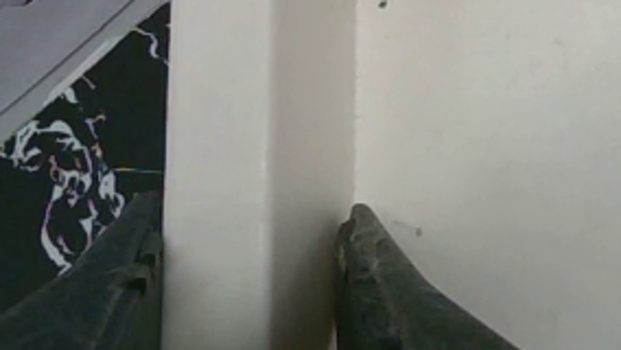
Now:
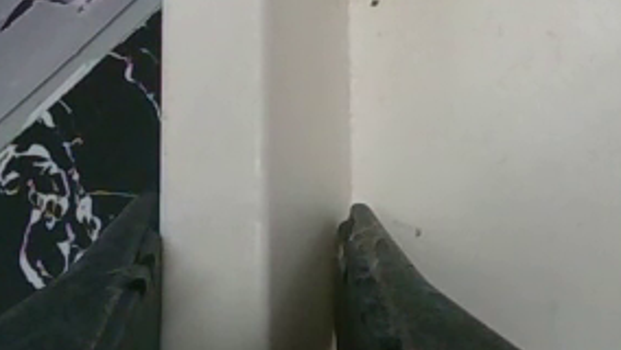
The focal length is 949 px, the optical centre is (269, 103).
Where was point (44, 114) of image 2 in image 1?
[67, 90]
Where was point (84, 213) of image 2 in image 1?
[107, 189]
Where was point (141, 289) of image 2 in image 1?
on the gripper
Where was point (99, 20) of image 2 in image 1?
out of view
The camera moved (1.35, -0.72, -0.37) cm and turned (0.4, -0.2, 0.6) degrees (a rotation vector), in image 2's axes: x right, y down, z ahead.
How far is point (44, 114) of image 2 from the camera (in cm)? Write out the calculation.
In image 1: (67, 90)
Lens distortion: small
With the camera's turn undone = (67, 90) rotated by (-0.4, 0.2, -0.6) degrees = (70, 99)
Shift in x = 70 - 44 = 26 px
Pixels from centre = 70 - 269 = -199 px
Depth = (focal length × move right - pixels from centre × move ahead) / shift = (949 × 1.35 - (-199) × (-0.37)) / 26 = (1281.15 - 73.63) / 26 = 1207.52 / 26 = 46.4 cm
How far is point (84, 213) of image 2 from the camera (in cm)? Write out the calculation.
In image 1: (107, 189)
Lens distortion: small
With the camera's turn undone = (107, 189) rotated by (-0.4, 0.2, -0.6) degrees = (111, 197)
Shift in x = 111 - 84 = 27 px
Pixels from centre = 111 - 269 = -158 px
Depth = (focal length × move right - pixels from centre × move ahead) / shift = (949 × 1.35 - (-158) × (-0.37)) / 27 = (1281.15 - 58.46) / 27 = 1222.69 / 27 = 45.3 cm
